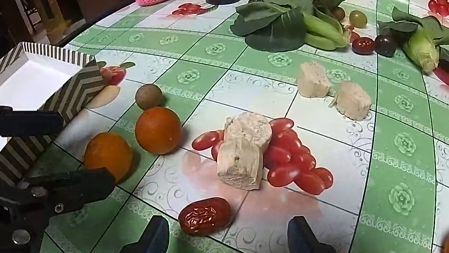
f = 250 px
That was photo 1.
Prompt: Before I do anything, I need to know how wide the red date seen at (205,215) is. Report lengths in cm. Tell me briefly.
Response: Maybe 1.9 cm.

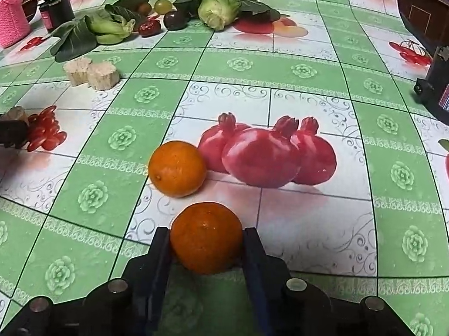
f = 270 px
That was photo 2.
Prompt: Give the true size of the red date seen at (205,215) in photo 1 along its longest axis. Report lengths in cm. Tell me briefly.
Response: I make the red date seen at (205,215) in photo 1 about 2.9 cm.

